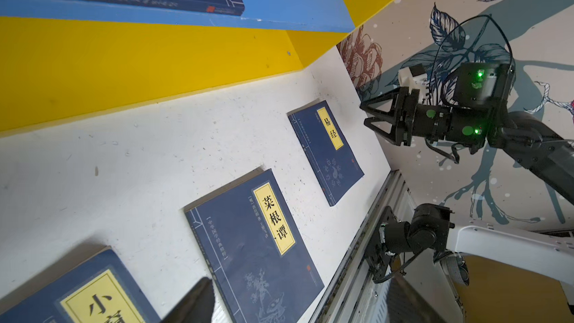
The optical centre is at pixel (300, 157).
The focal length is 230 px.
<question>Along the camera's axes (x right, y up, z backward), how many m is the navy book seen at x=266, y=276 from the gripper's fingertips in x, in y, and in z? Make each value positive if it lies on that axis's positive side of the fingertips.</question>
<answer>(-0.042, -0.093, -0.196)</answer>
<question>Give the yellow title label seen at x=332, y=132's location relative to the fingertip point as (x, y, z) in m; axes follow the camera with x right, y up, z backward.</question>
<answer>(0.072, 0.098, -0.413)</answer>
